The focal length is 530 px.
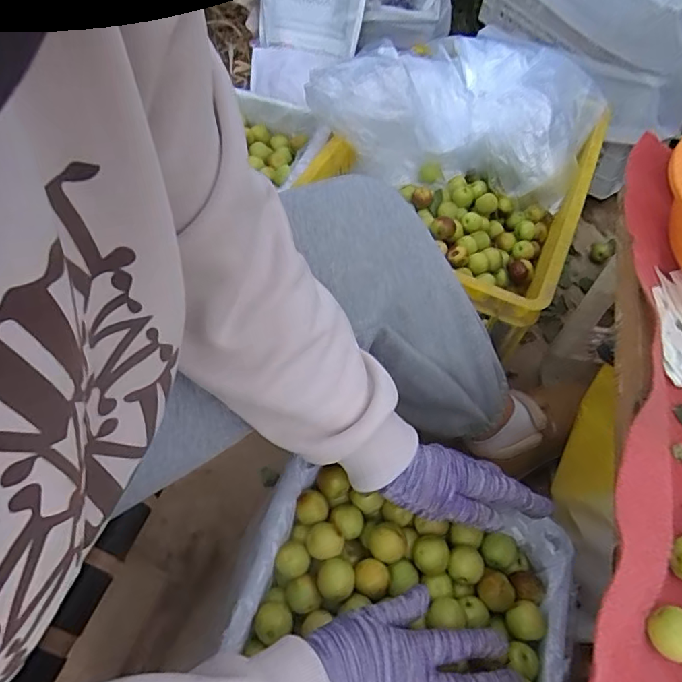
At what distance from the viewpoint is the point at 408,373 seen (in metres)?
0.556

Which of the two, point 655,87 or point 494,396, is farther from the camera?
point 655,87

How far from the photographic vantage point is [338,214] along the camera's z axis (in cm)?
46.6

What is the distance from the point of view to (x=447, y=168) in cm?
88.2

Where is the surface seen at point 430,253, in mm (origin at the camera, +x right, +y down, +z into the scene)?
(88, -87, 521)

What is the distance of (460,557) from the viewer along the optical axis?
50.4 cm

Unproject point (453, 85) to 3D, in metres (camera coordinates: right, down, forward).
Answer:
(0.181, -0.412, 0.850)

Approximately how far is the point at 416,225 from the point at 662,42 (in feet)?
2.575

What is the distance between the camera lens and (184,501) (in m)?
0.732

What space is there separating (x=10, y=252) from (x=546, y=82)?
0.845 m

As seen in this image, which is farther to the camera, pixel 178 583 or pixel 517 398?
pixel 517 398

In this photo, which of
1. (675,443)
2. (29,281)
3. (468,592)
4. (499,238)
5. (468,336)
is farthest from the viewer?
(499,238)

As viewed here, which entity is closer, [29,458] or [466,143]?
[29,458]

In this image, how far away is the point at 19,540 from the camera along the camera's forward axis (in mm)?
187

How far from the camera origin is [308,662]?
358mm

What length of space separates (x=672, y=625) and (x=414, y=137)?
634 mm

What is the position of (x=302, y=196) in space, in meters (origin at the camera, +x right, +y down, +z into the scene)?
(-0.034, -0.128, 0.468)

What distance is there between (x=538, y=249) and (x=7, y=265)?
0.772 m

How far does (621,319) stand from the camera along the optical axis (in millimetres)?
527

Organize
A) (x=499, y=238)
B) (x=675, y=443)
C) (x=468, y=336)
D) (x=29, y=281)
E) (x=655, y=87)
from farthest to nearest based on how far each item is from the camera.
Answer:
(x=655, y=87)
(x=499, y=238)
(x=468, y=336)
(x=675, y=443)
(x=29, y=281)

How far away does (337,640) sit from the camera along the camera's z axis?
38.4 centimetres

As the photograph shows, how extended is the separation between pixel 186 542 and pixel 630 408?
55.8cm

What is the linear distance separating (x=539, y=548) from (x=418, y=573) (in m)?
0.122
